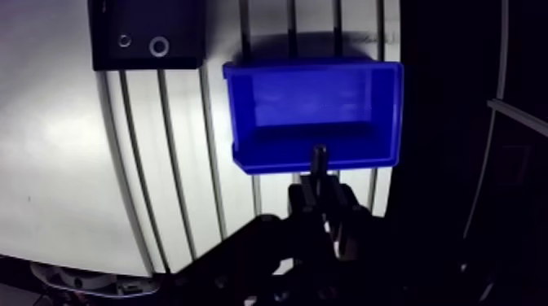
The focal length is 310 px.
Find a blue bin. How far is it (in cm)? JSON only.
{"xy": [307, 104], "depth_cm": 34.6}
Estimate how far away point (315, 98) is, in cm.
34.3
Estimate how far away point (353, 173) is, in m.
0.379
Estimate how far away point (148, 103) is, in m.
0.351
